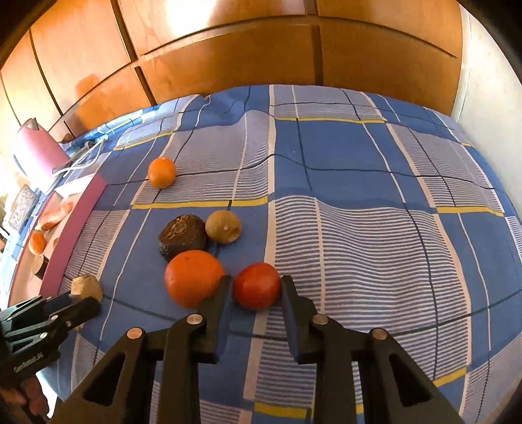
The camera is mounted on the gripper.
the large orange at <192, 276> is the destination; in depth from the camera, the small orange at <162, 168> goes closer
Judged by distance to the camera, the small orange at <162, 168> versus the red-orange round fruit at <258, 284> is farther.
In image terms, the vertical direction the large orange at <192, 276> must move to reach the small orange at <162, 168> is up.
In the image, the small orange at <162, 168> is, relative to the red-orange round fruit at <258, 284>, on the left.
